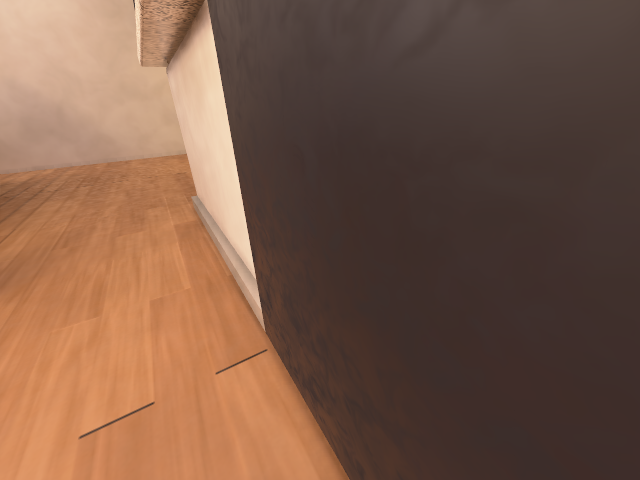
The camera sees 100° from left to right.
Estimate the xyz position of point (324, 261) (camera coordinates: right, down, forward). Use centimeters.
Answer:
(0.4, 1.8, 23.0)

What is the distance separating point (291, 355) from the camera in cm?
41.4

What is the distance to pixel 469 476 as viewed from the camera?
14.7cm

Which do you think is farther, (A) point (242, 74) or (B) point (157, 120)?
(B) point (157, 120)

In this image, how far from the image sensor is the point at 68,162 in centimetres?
368.7

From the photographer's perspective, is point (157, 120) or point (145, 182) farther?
point (157, 120)

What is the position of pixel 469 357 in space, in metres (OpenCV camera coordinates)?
(0.069, 0.055, 0.126)

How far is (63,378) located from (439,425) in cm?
95.0

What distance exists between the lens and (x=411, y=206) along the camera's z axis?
132 mm

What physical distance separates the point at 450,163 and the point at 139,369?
891 millimetres

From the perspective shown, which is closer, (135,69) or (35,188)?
(35,188)

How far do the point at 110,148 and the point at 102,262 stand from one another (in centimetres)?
357.2

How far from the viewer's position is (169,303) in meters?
0.961

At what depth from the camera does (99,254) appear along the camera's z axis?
1.323 m

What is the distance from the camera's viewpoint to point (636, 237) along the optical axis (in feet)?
0.229

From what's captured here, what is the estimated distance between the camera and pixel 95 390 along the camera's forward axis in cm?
66.8

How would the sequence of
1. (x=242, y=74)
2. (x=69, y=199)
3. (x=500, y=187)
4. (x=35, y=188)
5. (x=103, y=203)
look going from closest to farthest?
1. (x=500, y=187)
2. (x=242, y=74)
3. (x=103, y=203)
4. (x=69, y=199)
5. (x=35, y=188)

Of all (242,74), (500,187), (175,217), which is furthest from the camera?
(175,217)

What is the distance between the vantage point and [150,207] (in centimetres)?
195.2

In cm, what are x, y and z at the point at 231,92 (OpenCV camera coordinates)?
(-10.7, -17.9, 32.8)

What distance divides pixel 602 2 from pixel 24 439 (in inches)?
38.73

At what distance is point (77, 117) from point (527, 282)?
5.051 m

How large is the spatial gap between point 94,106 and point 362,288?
4.937m
